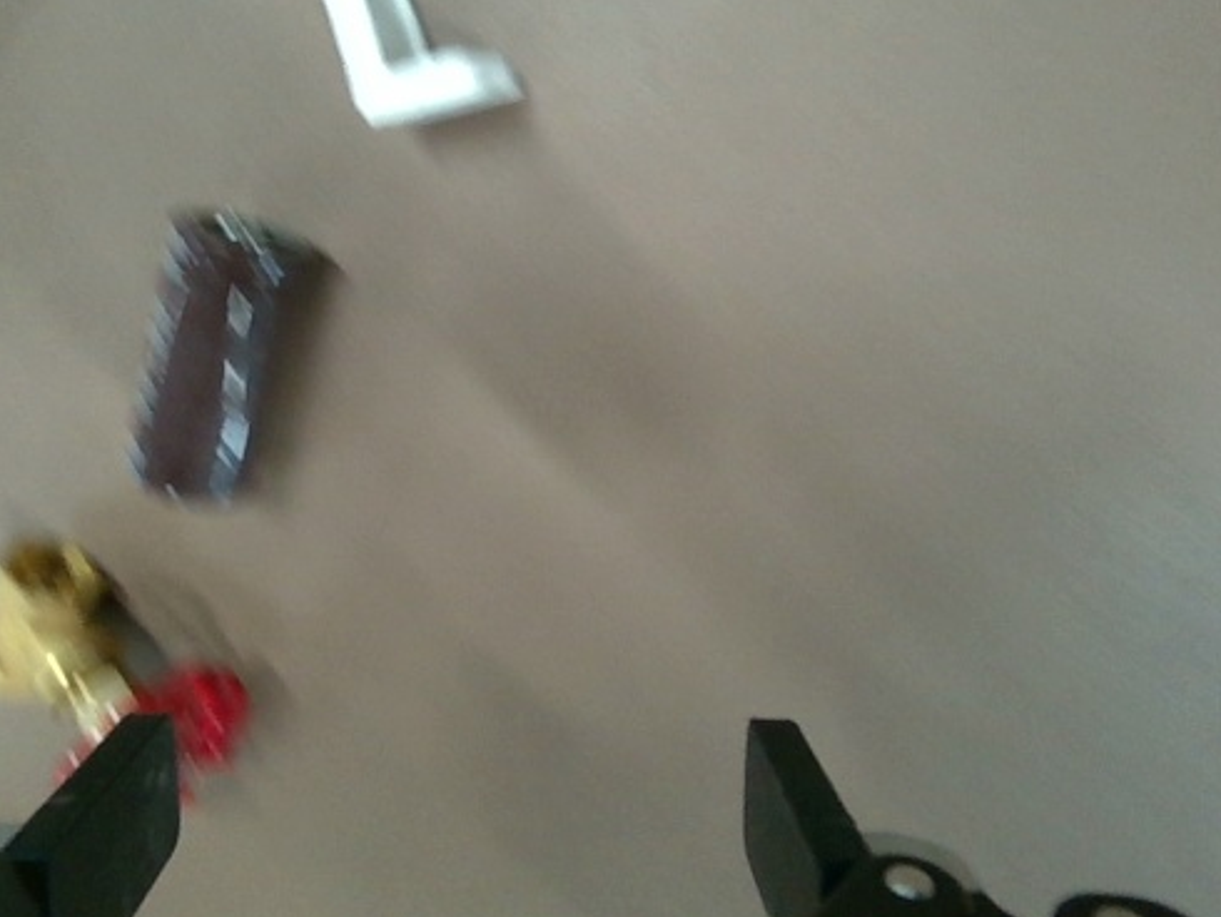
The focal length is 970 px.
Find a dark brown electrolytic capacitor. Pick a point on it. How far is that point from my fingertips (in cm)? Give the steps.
Where the fingertips would meet: at (460, 769), depth ~ 16.4 cm
Dark brown electrolytic capacitor: at (232, 270), depth ~ 21.1 cm
Forward = object depth - fingertip depth = 21.1 - 16.4 = 4.7 cm
Right of the fingertips ~ -5.3 cm
Down from the fingertips ~ -9.2 cm
Distance = sqrt(forward**2 + right**2 + down**2) = sqrt(4.7**2 + (-5.3)**2 + (-9.2)**2) = 11.6 cm
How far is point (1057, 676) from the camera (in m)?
0.209
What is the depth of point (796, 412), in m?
0.209
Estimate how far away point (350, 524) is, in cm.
24.0
